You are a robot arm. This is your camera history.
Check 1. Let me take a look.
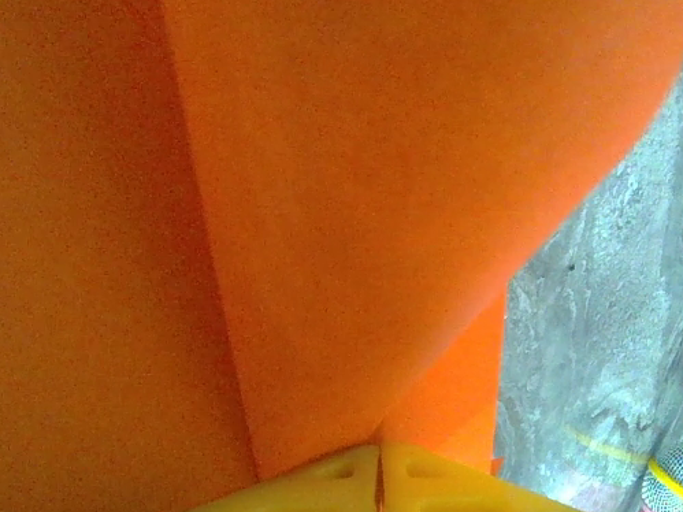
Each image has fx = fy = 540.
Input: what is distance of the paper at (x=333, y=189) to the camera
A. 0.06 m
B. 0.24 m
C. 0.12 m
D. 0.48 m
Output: A
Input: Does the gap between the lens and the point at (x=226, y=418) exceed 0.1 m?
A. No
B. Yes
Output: A
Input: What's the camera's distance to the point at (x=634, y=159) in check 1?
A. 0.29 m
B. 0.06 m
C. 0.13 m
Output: C
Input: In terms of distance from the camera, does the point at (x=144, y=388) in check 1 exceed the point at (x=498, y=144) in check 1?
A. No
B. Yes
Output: A
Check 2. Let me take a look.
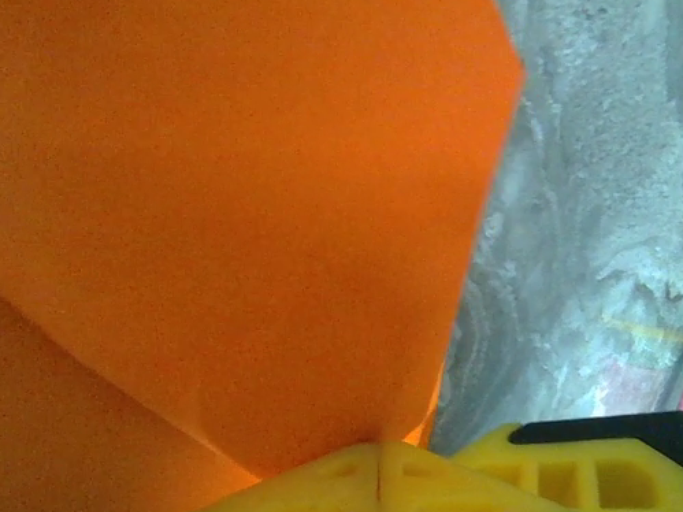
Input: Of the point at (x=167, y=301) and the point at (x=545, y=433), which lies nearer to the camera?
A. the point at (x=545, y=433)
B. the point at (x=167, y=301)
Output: B
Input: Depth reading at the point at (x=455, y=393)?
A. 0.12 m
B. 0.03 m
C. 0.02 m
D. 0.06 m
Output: A
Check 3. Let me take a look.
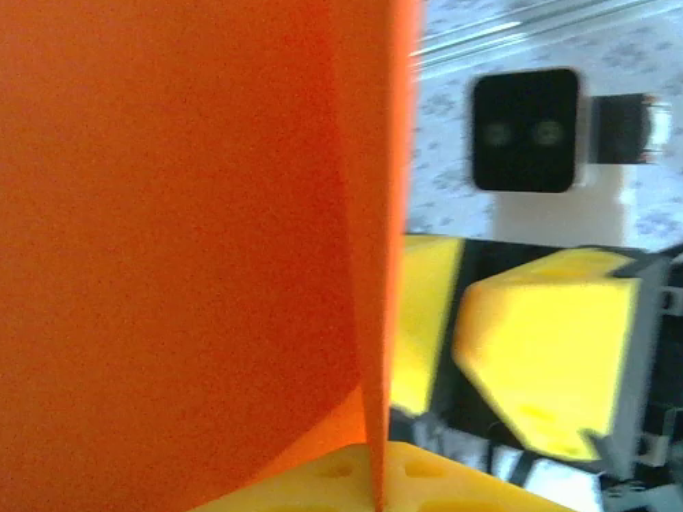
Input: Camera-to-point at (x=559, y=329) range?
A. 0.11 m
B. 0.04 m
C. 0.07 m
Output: A
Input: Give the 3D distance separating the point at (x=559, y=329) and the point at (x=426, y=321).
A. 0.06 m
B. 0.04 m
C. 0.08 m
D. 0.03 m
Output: A
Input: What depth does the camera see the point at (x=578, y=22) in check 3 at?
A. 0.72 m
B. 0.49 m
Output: A
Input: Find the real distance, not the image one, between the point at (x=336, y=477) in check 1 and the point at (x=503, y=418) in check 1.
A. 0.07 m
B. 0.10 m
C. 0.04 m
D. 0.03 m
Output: A
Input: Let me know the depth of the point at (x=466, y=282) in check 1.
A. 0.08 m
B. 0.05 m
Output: A
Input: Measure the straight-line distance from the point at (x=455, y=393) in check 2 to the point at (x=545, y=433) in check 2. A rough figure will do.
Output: 0.02 m.
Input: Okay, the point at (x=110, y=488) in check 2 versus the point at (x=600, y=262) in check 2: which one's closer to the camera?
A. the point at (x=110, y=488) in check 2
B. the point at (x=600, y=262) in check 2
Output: A
